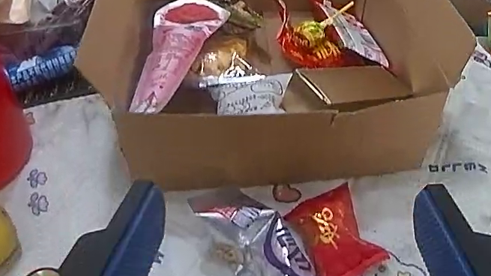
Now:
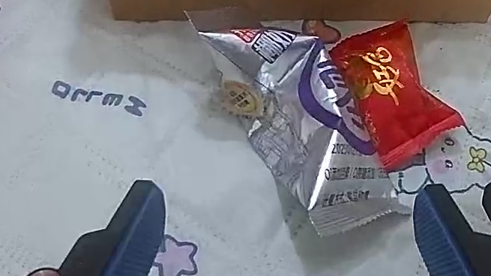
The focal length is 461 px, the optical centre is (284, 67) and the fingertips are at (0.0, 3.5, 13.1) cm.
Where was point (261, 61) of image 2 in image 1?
[238, 229]
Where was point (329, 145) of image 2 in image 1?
out of view
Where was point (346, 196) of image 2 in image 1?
out of view
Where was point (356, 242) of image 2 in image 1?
out of view
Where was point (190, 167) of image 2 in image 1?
out of view
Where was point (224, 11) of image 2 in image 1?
[212, 191]
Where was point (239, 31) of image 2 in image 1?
[222, 210]
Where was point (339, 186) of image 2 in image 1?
out of view
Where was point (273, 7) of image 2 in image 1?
[251, 178]
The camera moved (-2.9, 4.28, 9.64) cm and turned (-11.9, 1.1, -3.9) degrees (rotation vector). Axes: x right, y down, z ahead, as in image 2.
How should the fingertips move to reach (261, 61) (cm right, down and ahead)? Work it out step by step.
Match in image 1: (238, 229)
Lens distortion: too large to triangulate
Depth by eye ≈ 18.9 cm
Right of the camera = (x - centre x) · depth / focal length = (261 - 284) · 18.9 / 461 = -0.9 cm
Down from the camera = (y - centre y) · depth / focal length = (61 - 67) · 18.9 / 461 = -0.2 cm
From the fingertips = (right, down, depth) - fingertips = (-0.9, -0.2, 18.9) - (0.0, 3.5, 13.1) = (-0.9, -3.7, 5.8) cm
Would closing now pinch that exact spot? no
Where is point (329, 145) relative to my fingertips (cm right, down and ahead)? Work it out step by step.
Match in image 1: out of view, so can't triangulate
Depth by eye ≈ 16.8 cm
Right of the camera = (x - centre x) · depth / focal length = (329 - 284) · 16.8 / 461 = 1.6 cm
Down from the camera = (y - centre y) · depth / focal length = (145 - 67) · 16.8 / 461 = 2.8 cm
From the fingertips = (right, down, depth) - fingertips = (1.6, 2.8, 16.8) - (0.0, 3.5, 13.1) = (1.6, -0.7, 3.7) cm
Would closing now pinch that exact spot? no
